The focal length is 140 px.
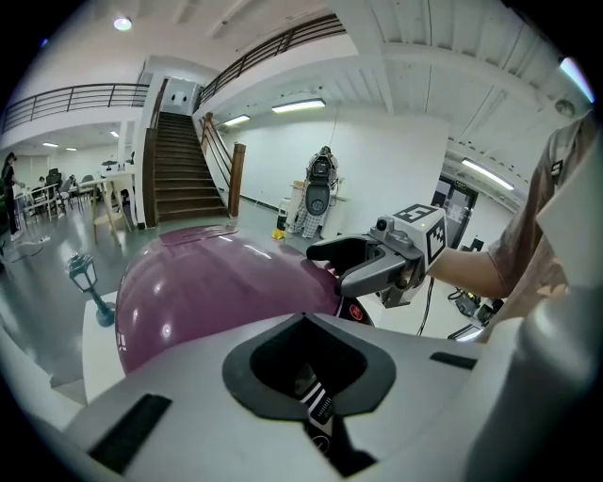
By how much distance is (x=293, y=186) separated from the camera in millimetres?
2548

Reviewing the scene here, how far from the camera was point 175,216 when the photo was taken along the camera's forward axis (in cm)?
180.1

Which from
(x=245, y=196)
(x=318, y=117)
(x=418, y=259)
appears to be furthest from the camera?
(x=245, y=196)

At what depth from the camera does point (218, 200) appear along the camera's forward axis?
2459 millimetres

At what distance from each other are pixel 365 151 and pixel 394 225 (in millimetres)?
2625

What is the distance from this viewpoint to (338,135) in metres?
2.219

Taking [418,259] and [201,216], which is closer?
[418,259]

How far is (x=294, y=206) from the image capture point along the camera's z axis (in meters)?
2.582

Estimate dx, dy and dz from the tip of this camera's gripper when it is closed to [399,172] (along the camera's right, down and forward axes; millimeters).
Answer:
(1554, -1189, 1747)

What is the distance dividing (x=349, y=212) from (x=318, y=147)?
4.707ft

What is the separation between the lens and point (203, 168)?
8.607ft

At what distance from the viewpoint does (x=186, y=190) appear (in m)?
2.059

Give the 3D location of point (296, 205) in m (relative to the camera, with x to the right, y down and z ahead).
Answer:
(-0.092, -0.708, 2.559)

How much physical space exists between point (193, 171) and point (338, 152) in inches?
116.11

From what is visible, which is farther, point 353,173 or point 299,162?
point 299,162

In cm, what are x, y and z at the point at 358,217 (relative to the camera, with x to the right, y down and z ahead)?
(101.8, -46.8, 241.4)

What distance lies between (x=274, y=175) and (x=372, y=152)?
7.298 feet

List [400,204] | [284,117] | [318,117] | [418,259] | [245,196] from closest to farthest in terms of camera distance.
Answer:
[418,259] < [400,204] < [318,117] < [284,117] < [245,196]

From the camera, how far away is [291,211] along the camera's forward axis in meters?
2.630

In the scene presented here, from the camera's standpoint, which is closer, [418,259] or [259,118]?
[418,259]

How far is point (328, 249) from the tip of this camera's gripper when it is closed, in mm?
121

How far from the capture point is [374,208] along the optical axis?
2.220 m

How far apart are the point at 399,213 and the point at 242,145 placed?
2660mm

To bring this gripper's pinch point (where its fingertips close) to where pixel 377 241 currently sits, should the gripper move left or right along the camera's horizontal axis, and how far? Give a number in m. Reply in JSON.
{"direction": "right", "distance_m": 0.106}

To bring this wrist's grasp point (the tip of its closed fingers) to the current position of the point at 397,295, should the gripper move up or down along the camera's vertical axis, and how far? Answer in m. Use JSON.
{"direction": "down", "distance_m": 0.025}

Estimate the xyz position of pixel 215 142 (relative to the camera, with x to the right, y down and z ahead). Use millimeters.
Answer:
(-1903, -2255, 2477)

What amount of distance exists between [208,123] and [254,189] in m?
2.177
